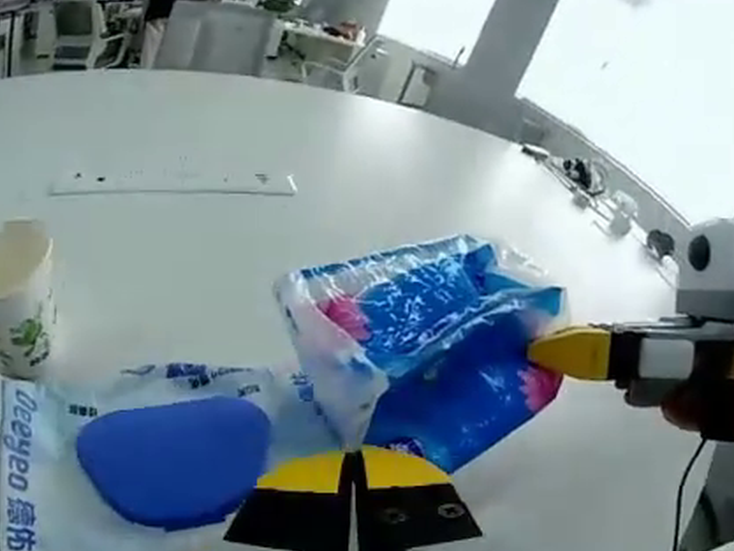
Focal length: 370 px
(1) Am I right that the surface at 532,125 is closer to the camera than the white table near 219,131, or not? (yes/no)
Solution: no
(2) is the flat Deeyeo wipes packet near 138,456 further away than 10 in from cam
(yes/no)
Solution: no
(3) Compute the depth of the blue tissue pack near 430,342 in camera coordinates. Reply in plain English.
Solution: Roughly 6.2 in.
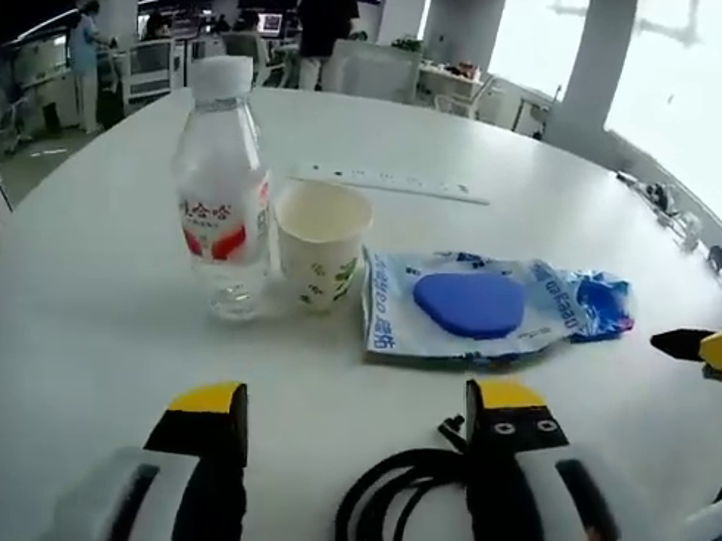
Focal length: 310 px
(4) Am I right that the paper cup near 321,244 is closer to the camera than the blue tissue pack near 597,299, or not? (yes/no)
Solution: yes
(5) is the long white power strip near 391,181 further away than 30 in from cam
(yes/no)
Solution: no
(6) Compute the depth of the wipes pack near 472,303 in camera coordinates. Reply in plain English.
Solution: Roughly 10.1 in.
